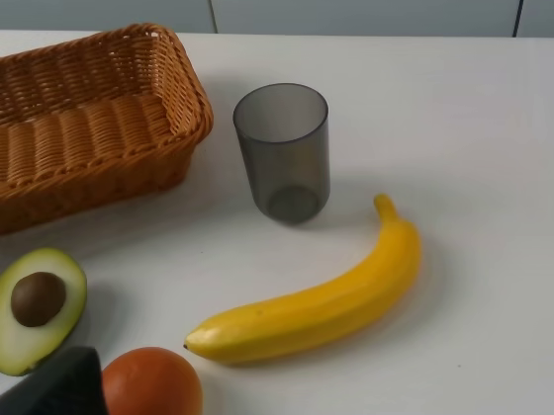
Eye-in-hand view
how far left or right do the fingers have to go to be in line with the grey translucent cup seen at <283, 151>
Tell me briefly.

My estimate is 0.025 m to the left.

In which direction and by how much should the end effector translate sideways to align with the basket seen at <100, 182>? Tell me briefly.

Something like 0.171 m to the left.

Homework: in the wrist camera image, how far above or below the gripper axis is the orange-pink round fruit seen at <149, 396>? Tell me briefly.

You need 0.156 m down.

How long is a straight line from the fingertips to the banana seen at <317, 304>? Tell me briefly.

It's 0.279 m.

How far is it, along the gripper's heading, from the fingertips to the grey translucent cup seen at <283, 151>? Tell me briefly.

I'd say 0.300 m.

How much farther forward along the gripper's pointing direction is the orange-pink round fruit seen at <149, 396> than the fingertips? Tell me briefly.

0.179 m ahead.

